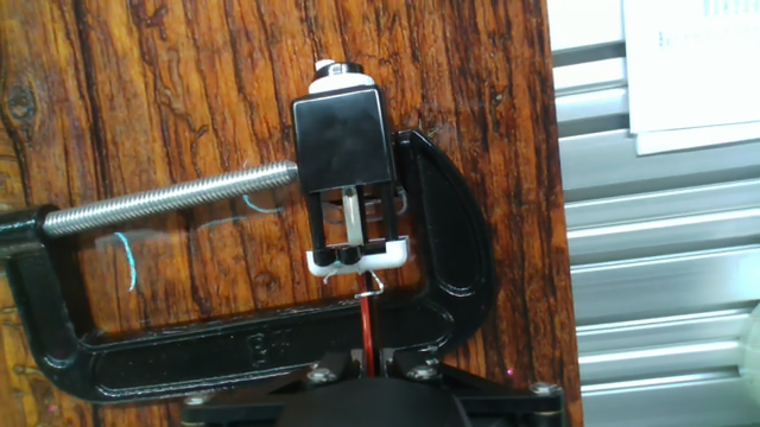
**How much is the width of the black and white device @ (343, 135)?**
4.3 cm.

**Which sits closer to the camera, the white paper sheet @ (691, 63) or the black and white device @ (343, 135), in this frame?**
The black and white device.

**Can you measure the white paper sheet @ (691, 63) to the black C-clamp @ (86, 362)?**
40.3 cm.

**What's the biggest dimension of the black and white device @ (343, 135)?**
9.9 cm.

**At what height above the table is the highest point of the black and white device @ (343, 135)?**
9.7 cm.

